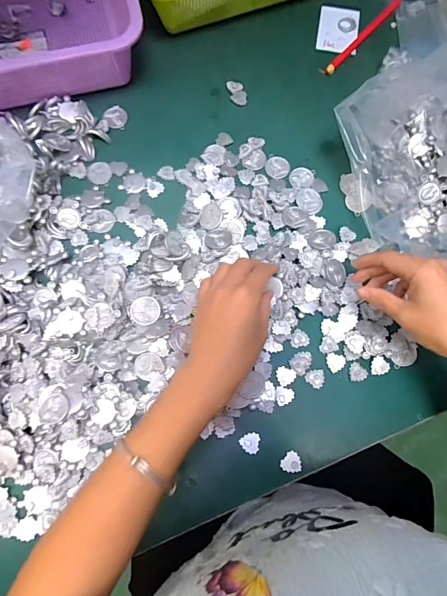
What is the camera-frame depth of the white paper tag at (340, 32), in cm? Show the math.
Edge pixels: (341, 7), (334, 53)
Actual size across the view ≈ 6.2 cm
Size in pixels = √((341 − 334)² + (53 − 7)²) = 47 px
Focal length ≈ 380 px
Distance from the camera = focal length × actual size / size in pixels = 380 × 6.2 / 47 = 50.1 cm
